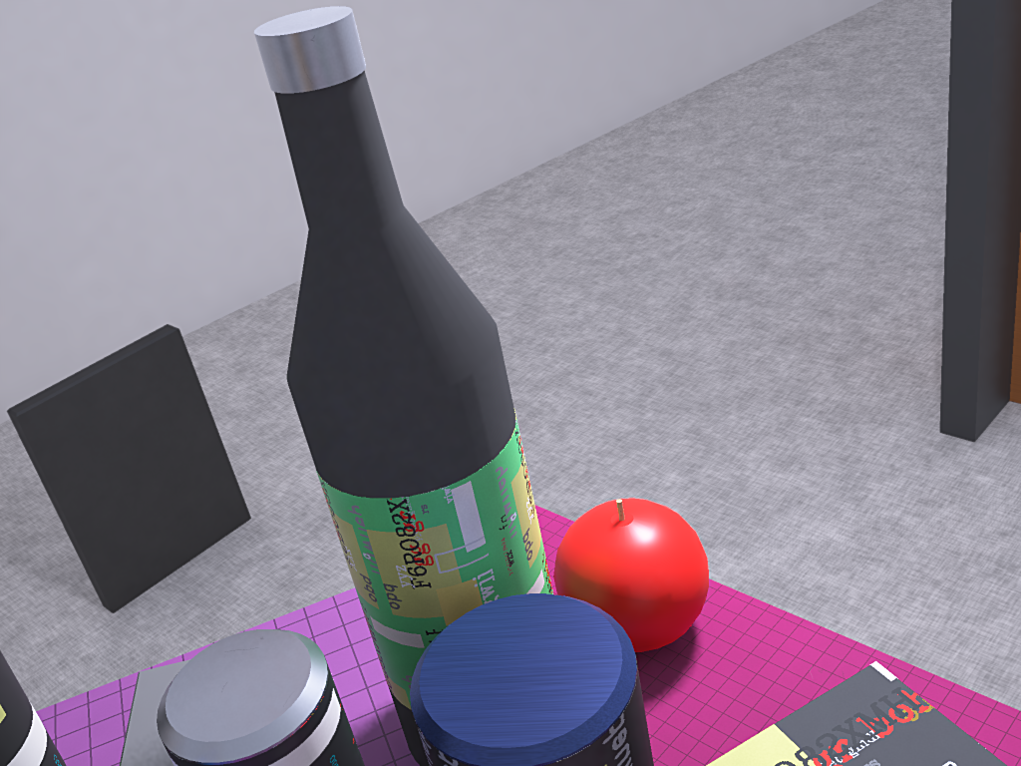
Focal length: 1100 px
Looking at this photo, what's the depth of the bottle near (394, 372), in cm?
35
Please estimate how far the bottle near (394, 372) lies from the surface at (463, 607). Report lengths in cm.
10
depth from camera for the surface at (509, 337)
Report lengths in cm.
260
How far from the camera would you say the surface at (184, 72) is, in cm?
272
